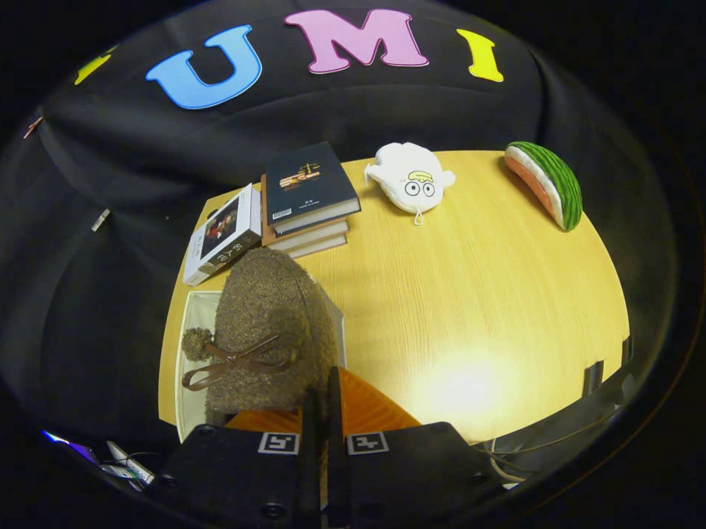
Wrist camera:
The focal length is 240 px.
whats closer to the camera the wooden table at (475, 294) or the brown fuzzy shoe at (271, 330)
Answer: brown fuzzy shoe
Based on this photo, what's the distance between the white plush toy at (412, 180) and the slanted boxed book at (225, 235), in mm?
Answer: 399
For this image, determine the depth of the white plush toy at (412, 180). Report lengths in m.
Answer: 0.443
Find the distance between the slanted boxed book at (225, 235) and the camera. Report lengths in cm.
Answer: 44.5
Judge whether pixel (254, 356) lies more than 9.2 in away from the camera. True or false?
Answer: False
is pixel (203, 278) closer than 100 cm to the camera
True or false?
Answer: True
